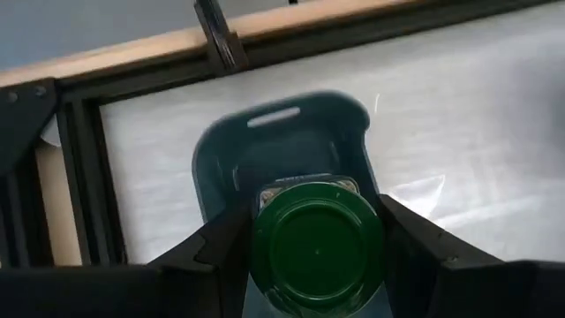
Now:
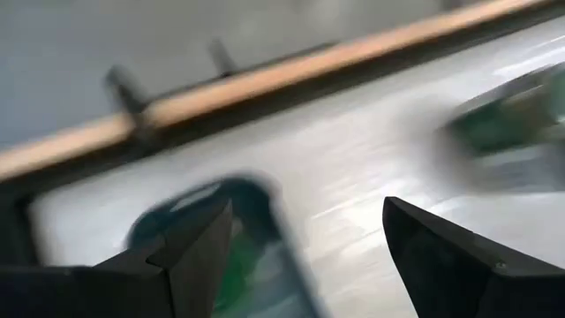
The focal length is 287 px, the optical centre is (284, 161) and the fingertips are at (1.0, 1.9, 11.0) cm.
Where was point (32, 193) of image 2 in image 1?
[102, 96]
